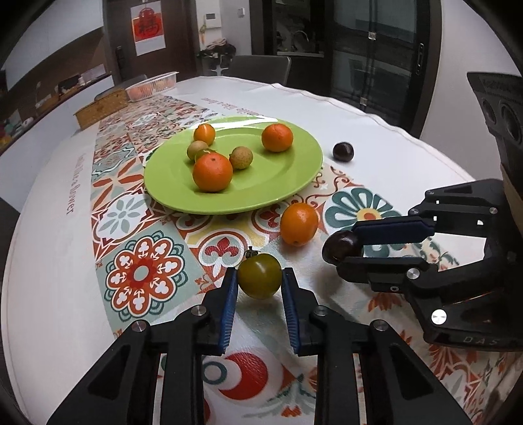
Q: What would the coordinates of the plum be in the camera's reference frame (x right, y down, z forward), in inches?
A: [2.1, 0.6, 4.7]
